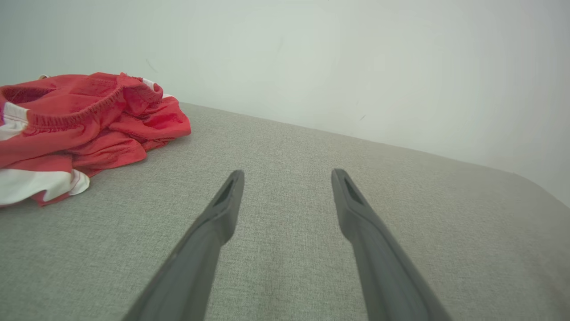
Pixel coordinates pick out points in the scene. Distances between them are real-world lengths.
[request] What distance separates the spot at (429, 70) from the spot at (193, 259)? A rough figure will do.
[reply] 28 inches.
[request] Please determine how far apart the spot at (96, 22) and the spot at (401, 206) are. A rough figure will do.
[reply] 32 inches.
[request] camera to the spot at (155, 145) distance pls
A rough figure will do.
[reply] 12 inches.
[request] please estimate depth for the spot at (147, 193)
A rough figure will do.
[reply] 9 inches.
